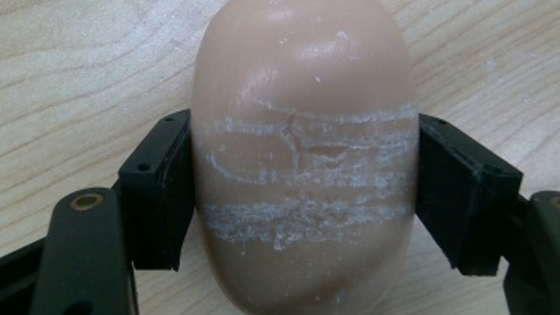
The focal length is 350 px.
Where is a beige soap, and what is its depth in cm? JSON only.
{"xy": [304, 112], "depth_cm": 6.6}
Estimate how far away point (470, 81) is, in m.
0.100
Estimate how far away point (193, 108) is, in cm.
7.7
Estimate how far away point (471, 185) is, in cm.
6.3
